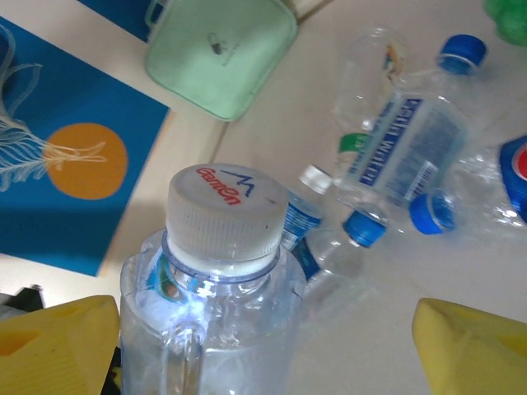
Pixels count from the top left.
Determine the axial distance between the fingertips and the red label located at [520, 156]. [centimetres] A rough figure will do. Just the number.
9
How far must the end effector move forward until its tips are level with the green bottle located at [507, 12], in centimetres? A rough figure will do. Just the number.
19
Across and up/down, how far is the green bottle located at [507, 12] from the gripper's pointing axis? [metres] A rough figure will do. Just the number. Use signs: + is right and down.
(+0.17, -0.09)
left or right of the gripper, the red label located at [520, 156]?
right
